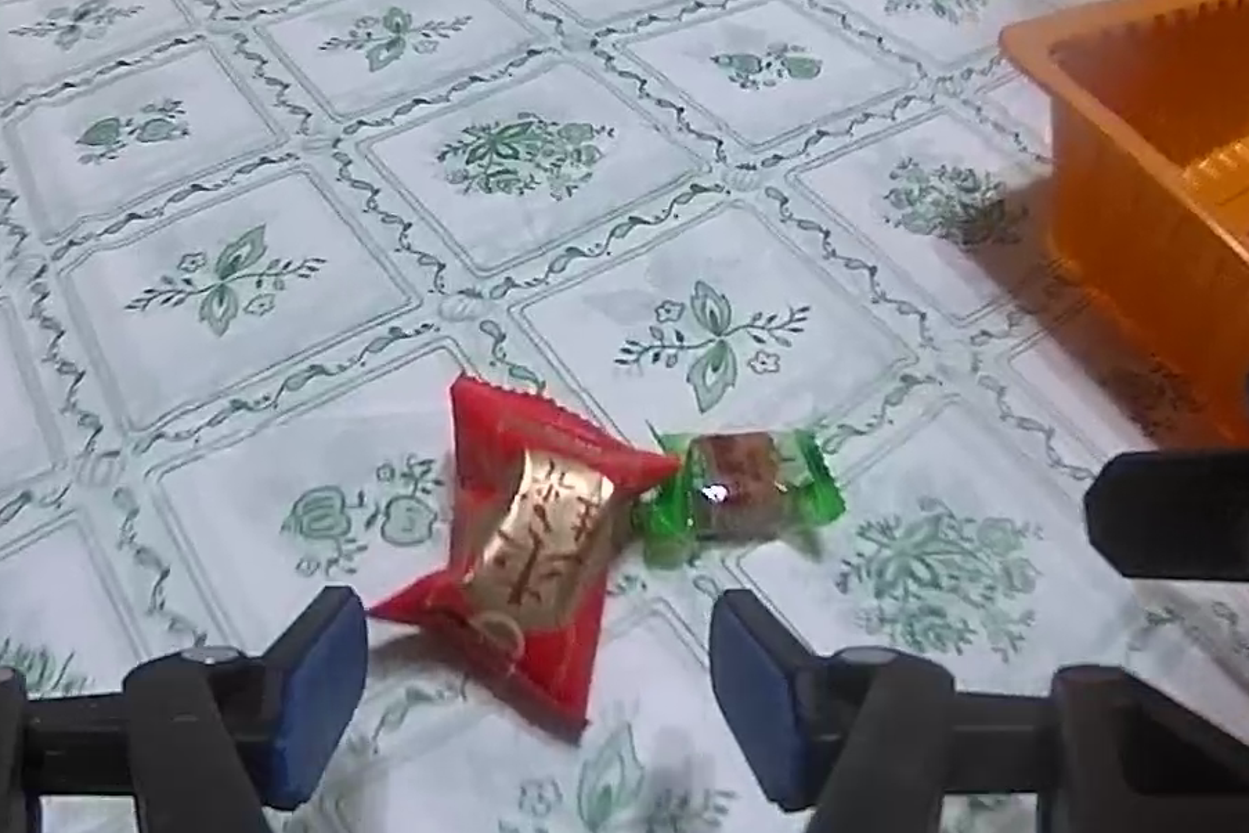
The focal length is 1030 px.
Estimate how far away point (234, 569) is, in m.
0.218
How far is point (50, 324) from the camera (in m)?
0.264
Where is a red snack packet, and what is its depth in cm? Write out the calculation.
Location: (541, 484)
Opposite edges: (477, 665), (569, 412)
Size in the image = √((569 - 477)² + (665 - 412)²) = 269 px
Physical size ≈ 5.6 cm
Depth = focal length · physical size / size in the image = 1030 · 5.6 / 269 = 21.4 cm
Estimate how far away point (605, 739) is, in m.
0.195
